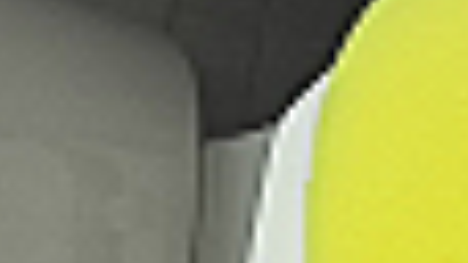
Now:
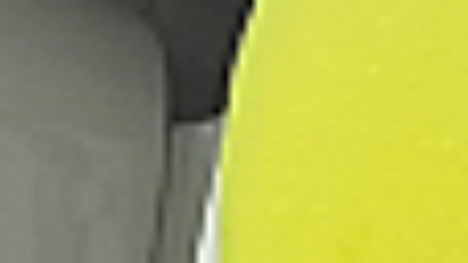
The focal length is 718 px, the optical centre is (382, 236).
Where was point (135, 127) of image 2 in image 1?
[167, 143]
